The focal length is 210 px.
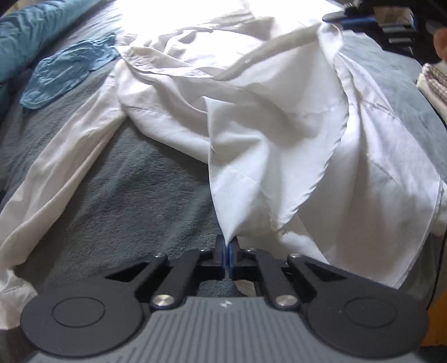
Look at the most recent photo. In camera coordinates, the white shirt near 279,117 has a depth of 18.1 cm.
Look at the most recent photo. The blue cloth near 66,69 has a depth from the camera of 29.1 cm.
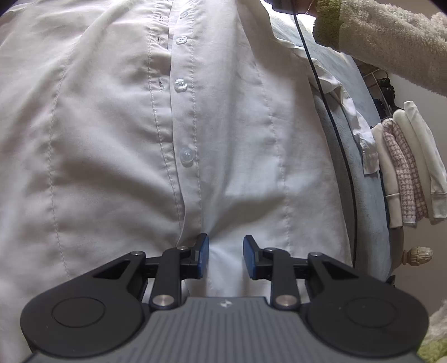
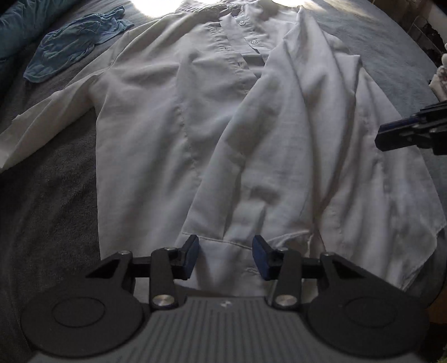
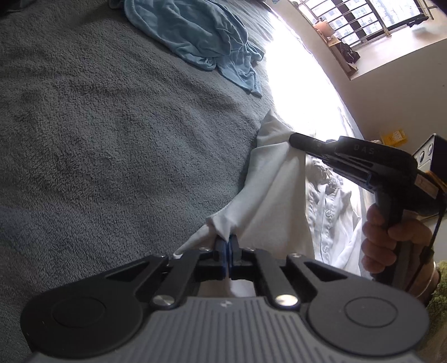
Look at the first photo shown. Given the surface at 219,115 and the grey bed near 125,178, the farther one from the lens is the grey bed near 125,178.
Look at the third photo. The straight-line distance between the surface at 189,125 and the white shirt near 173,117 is 2.1 cm.
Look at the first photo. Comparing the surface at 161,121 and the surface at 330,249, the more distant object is the surface at 161,121.
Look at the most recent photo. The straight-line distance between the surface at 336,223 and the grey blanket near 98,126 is 40.6 cm.
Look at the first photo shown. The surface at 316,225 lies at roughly 19.8 cm from the camera.
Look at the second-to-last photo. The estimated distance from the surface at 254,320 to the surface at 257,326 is 0.3 cm.
